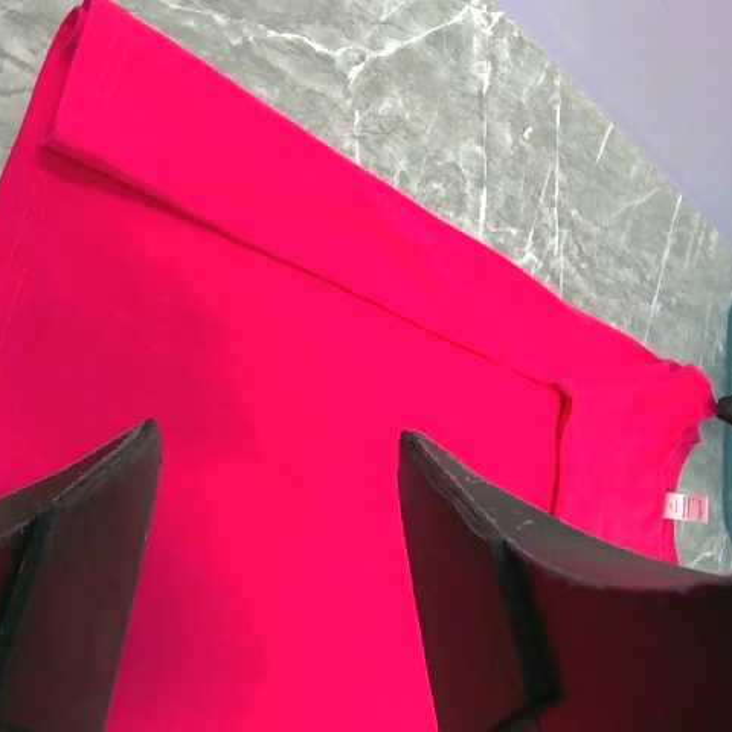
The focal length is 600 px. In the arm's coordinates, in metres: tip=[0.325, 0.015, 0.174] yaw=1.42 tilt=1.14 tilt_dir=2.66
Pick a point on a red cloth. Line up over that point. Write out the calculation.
Red cloth: at (186, 266)
Spot straight below the gripper: (95, 450)
Offset right in the image ≈ 0.040 m
Offset up in the image ≈ 0.096 m
Image right, in the arm's axes = (cos(yaw), sin(yaw)) = (cos(1.42), sin(1.42)) = (0.150, 0.989)
Image up, in the arm's axes = (-sin(yaw), cos(yaw)) = (-0.989, 0.150)
Move = offset right * image right + offset up * image up = 0.040 * (0.150, 0.989) + 0.096 * (-0.989, 0.150) = (-0.089, 0.054) m
Target = tip + move = (0.325, 0.015) + (-0.089, 0.054) = (0.236, 0.069) m
Length of the move = sqrt((-0.089)^2 + 0.054^2) = 0.104 m
Lined up to begin with (within 0.02 m)? 0.104 >= 0.02, so no
